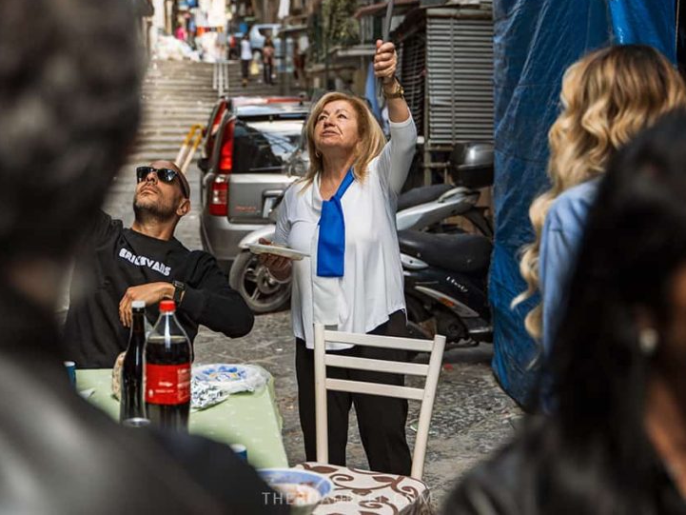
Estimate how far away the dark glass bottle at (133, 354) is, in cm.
328.5
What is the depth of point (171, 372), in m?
3.010
